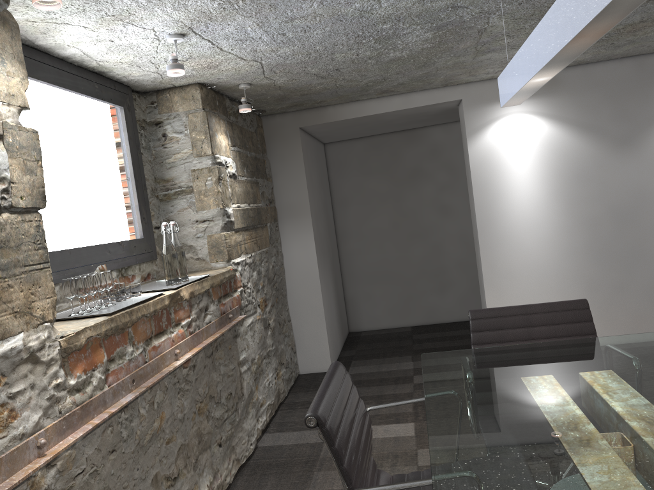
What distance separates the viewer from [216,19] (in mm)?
2287

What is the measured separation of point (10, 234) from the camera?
153 centimetres

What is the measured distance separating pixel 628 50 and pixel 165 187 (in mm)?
3290

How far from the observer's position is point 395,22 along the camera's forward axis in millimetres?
2636

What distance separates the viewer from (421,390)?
3.92 m

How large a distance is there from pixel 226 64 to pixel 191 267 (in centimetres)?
118

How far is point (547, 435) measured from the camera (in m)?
1.40

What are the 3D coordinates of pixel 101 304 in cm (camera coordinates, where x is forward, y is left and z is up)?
(222, 88, -23)

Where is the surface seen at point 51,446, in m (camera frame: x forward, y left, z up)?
(1.54, 0.75, -0.55)

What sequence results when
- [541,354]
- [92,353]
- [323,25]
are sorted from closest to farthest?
[92,353] < [541,354] < [323,25]

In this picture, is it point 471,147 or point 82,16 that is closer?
point 82,16

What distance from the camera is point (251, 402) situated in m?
3.35

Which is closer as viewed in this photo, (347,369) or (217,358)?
(217,358)

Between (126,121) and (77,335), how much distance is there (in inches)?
64.5

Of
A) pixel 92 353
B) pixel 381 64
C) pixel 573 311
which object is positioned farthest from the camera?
pixel 381 64

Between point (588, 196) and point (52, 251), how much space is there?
12.1ft

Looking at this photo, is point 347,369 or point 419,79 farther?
point 347,369

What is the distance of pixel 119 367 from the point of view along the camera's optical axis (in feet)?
6.44

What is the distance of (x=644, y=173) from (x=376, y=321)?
113 inches

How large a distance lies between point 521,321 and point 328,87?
2215 millimetres

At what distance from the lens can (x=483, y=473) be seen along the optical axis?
4.12 ft

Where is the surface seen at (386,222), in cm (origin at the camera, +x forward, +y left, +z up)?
(588, -62, 24)

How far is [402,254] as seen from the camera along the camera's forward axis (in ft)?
19.3
